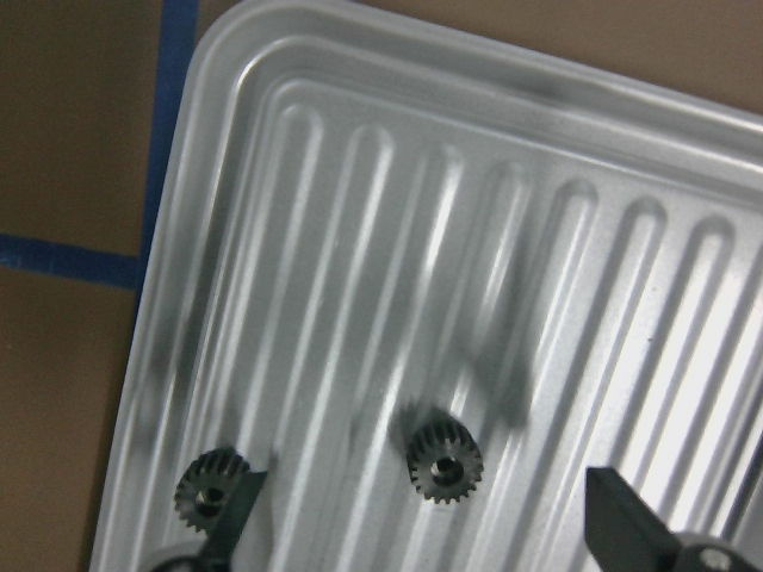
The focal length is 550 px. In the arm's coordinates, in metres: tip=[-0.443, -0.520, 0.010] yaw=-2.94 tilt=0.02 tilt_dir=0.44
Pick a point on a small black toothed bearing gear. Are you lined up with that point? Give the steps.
Small black toothed bearing gear: at (446, 467)
Going straight down, the gripper lands at: (426, 489)
Gap right in the image ≈ 0.007 m
Gap up in the image ≈ 0.007 m
Image right, in the arm's axes = (cos(yaw), sin(yaw)) = (cos(-2.94), sin(-2.94)) = (-0.980, -0.200)
Image up, in the arm's axes = (-sin(yaw), cos(yaw)) = (0.200, -0.980)
Move = gap right * image right + gap up * image up = 0.007 * (-0.980, -0.200) + 0.007 * (0.200, -0.980) = (-0.005, -0.008) m
Target = tip + move = (-0.443, -0.520) + (-0.005, -0.008) = (-0.448, -0.528) m
Length of the move = sqrt((-0.005)^2 + (-0.008)^2) = 0.009 m
Lined up (within 0.02 m)? 0.009 < 0.02, so yes
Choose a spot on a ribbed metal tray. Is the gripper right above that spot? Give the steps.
Ribbed metal tray: at (420, 217)
Going straight down, the gripper lands at: (426, 489)
Gap right in the image ≈ 0.000 m
Gap up in the image ≈ 0.079 m
Image right, in the arm's axes = (cos(yaw), sin(yaw)) = (cos(-2.94), sin(-2.94)) = (-0.980, -0.200)
Image up, in the arm's axes = (-sin(yaw), cos(yaw)) = (0.200, -0.980)
Move = gap right * image right + gap up * image up = 0.000 * (-0.980, -0.200) + 0.079 * (0.200, -0.980) = (0.016, -0.077) m
Target = tip + move = (-0.443, -0.520) + (0.016, -0.077) = (-0.427, -0.597) m
Length of the move = sqrt(0.016^2 + (-0.077)^2) = 0.079 m
Lined up (within 0.02 m)? 0.079 >= 0.02, so no
